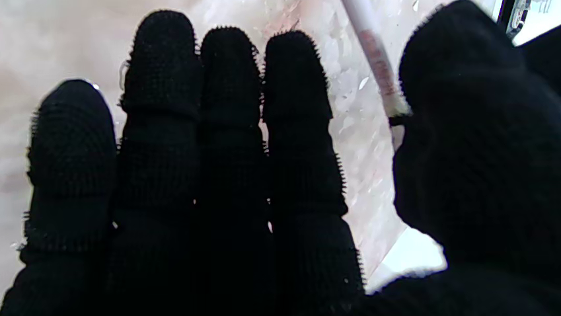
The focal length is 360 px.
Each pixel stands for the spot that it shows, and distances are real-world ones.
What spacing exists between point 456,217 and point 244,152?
52 mm

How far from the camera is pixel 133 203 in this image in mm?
84

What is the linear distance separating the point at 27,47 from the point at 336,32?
21.1cm

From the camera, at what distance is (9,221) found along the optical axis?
5.42 inches

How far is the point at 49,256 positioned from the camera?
0.077 metres

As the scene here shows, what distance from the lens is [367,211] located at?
49.0 centimetres

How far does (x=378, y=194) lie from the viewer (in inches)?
19.49

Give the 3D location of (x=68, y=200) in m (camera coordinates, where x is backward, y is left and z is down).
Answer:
(-0.077, 0.047, 0.010)

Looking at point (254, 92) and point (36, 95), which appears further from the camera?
point (36, 95)

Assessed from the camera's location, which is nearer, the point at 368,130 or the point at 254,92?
the point at 254,92

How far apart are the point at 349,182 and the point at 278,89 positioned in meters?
0.315

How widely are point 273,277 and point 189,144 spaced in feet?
0.131

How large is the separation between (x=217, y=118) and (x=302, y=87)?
26mm

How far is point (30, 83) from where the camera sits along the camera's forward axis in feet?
0.410

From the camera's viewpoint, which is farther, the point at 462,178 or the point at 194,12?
the point at 194,12

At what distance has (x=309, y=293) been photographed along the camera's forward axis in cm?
9.0

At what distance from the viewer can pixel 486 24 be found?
7.7cm

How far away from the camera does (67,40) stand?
5.09 inches

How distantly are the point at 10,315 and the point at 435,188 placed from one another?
90 mm

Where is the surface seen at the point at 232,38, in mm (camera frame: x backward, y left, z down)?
(-105, 15, -36)

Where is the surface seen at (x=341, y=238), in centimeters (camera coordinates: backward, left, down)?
(-9.8, -1.5, 2.1)

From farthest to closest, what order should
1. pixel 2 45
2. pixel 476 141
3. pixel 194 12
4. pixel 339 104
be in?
pixel 339 104
pixel 194 12
pixel 2 45
pixel 476 141

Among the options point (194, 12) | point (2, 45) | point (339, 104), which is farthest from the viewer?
point (339, 104)
